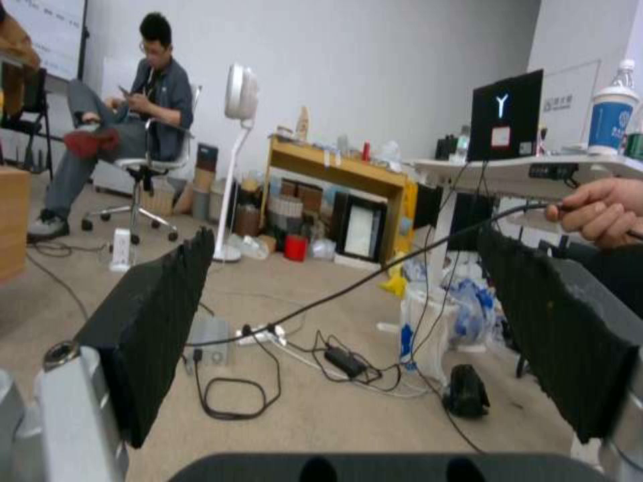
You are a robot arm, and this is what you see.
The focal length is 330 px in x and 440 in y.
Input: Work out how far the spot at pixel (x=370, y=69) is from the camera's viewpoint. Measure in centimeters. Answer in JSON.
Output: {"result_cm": 413.8}
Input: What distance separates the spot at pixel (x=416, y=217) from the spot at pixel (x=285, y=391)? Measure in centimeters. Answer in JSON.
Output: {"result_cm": 362.9}
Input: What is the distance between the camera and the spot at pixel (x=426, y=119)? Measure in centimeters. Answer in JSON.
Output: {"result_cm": 441.9}
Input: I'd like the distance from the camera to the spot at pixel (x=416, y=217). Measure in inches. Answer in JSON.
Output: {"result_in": 173.1}
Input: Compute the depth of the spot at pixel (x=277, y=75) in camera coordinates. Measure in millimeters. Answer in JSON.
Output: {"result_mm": 3884}
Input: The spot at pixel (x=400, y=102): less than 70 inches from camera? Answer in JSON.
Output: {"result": false}
